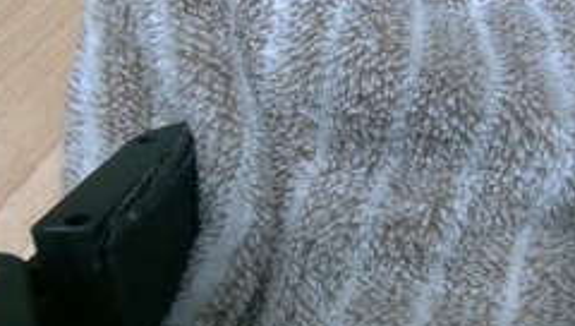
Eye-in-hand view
Give me the range from the camera to point (x=3, y=73).
Answer: 14.3 cm
Which is further into the scene, point (x=135, y=219) or point (x=164, y=3)?
Answer: point (x=164, y=3)
Give me the depth of point (x=240, y=214).
Answer: 9.2 cm
Camera distance of point (x=137, y=274)?
Answer: 7.4 cm
Tell me if point (x=468, y=65) is nearer to the camera than 5 cm. Write 1 for yes and 0 for no.
Answer: 0
Does point (x=377, y=171) lie beyond 20 cm of the camera? Write 1 for yes and 0 for no.
Answer: 0
Between point (x=468, y=65) and point (x=135, y=219), what's the distance?
Answer: 6.3 cm
